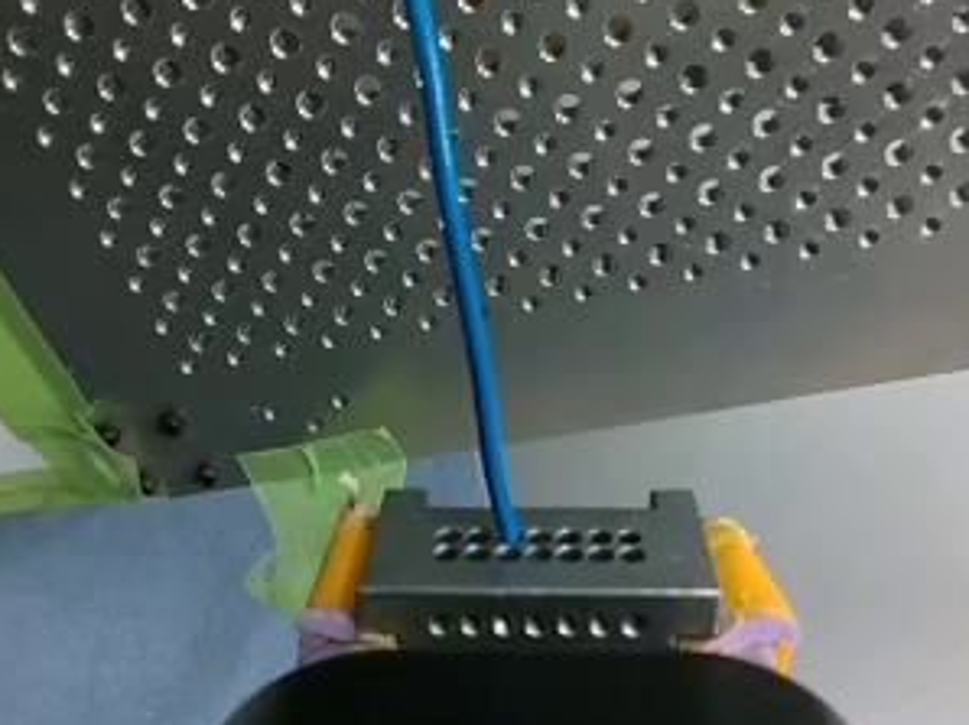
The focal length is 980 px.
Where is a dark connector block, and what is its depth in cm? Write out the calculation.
Pixel: (541, 586)
Edges: (362, 574), (713, 569)
Size in pixels = √((713 − 362)² + (574 − 569)²) = 351 px
Actual size ≈ 4.0 cm
Depth = focal length × actual size ÷ size in pixels = 980 × 4.0 ÷ 351 = 11.2 cm
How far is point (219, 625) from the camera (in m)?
0.582
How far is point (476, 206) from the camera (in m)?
0.336
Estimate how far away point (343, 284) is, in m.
0.359
